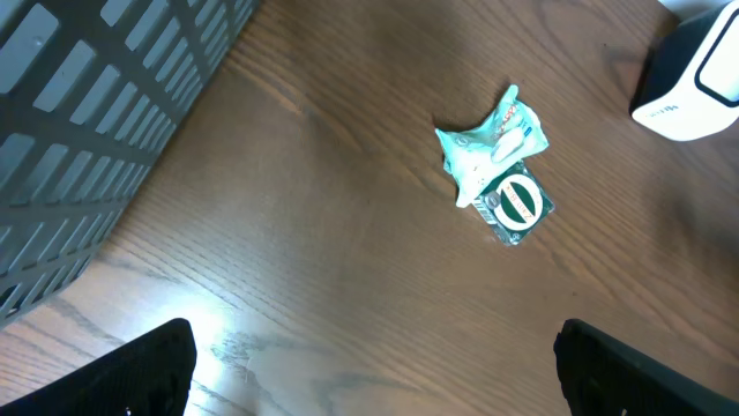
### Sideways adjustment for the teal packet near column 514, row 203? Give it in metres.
Right by 0.142 metres.

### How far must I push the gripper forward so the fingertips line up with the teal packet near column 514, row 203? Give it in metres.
0.269 metres.

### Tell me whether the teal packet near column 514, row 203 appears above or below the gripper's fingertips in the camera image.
Above.

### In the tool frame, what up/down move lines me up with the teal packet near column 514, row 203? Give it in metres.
Down by 0.088 metres.

